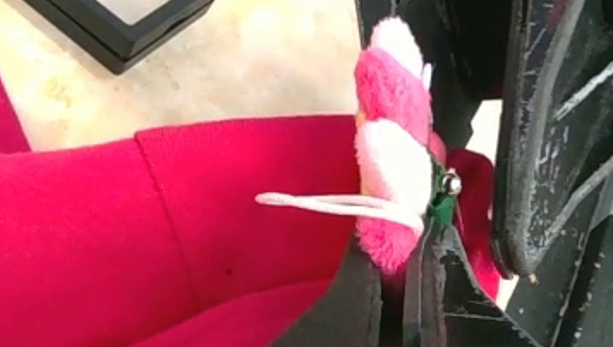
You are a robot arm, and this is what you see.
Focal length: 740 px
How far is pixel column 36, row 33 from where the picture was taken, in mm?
315 millimetres

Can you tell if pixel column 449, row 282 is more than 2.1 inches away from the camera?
Yes

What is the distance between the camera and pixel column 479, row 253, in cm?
17.0 centimetres

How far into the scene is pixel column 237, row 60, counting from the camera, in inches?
14.1 inches

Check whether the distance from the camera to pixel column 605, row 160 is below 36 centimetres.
Yes

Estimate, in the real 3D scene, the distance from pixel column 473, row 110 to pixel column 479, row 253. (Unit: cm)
6.1 centimetres

